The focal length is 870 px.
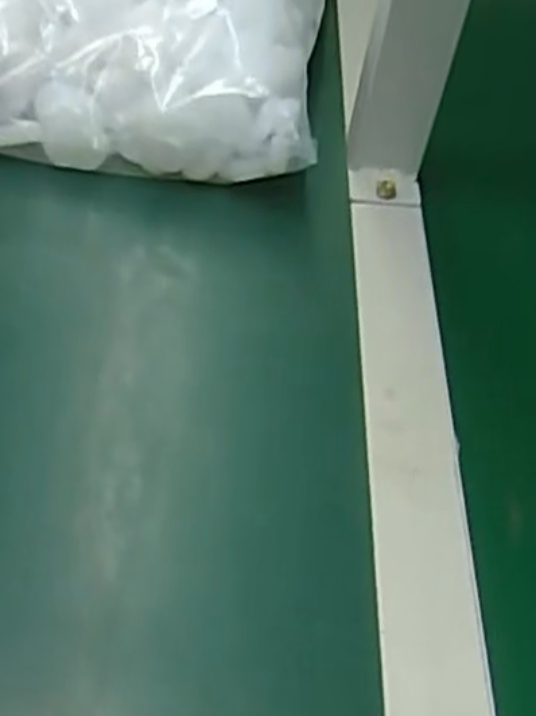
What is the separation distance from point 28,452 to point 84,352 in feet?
0.215

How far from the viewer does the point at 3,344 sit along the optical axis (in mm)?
424

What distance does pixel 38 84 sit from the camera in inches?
19.94

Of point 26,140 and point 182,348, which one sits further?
point 26,140

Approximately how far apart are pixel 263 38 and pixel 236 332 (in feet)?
0.607

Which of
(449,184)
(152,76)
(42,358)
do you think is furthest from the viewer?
(449,184)

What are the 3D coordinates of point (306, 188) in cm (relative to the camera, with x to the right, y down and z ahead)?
(1.8, -8.9, 50.7)

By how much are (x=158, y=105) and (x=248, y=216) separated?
0.076 metres

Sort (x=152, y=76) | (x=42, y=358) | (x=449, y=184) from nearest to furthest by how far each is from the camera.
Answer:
(x=42, y=358) < (x=152, y=76) < (x=449, y=184)

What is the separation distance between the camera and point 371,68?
550 mm

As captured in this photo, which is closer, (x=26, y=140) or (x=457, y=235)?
(x=26, y=140)

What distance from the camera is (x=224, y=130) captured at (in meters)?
0.501

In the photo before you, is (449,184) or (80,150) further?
(449,184)

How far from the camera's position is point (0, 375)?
409mm

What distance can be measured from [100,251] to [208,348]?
91 mm

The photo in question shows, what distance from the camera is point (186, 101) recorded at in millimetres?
499

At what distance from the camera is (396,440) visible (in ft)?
1.324

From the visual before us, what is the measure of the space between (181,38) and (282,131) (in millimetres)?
76

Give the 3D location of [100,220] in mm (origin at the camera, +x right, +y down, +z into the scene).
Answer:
(-95, -75, 498)

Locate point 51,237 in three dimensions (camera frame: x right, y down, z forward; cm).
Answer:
(-12.1, -6.5, 48.8)

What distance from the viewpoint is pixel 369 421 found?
16.19 inches

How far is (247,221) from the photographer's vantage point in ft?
1.656

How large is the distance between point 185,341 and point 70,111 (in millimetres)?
159
